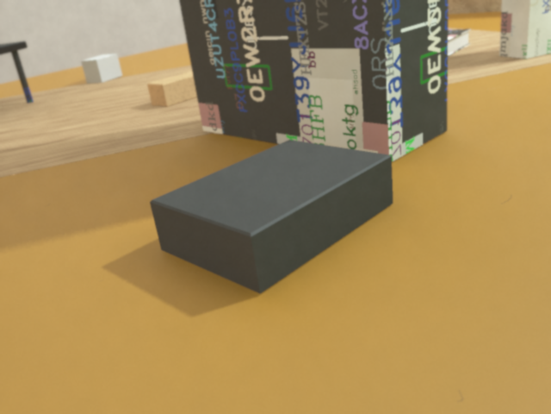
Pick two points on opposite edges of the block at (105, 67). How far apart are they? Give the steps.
Actual size ≈ 4.7 cm
Opposite edges: (85, 73), (119, 64)
Apparent size = √((119 - 85)² + (73 - 64)²) = 35 px
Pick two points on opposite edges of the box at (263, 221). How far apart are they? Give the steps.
Actual size ≈ 9.7 cm
Opposite edges: (180, 258), (391, 165)
Apparent size = √((391 - 180)² + (258 - 165)²) = 231 px
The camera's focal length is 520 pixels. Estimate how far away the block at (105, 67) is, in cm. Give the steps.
Distance = focal length × actual size / apparent size = 520 × 4.7 / 35 = 69.8 cm
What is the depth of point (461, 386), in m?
0.131
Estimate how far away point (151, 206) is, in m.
0.210
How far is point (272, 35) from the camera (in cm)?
30.4
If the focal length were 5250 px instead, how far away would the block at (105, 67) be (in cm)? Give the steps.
Distance = focal length × actual size / apparent size = 5250 × 4.7 / 35 = 705.0 cm
